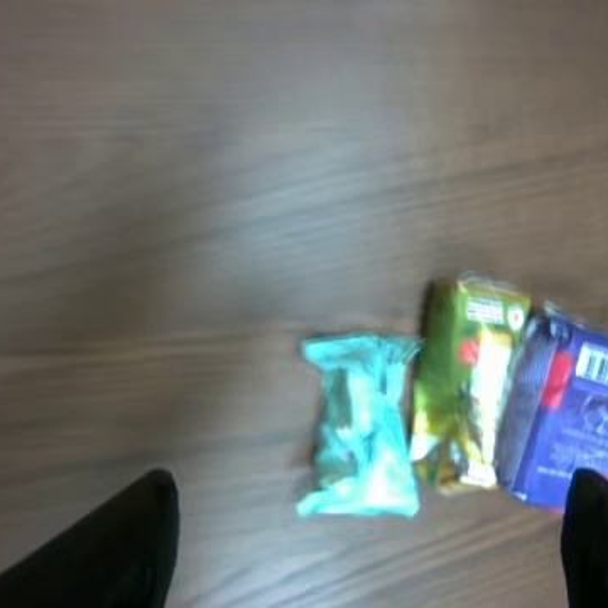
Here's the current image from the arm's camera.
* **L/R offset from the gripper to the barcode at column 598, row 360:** 6 in right.
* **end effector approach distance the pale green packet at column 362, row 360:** 9 in.
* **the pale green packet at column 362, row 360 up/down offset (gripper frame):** 4 in down.
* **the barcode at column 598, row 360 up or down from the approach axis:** Down.
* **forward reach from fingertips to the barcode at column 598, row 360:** 9 in.
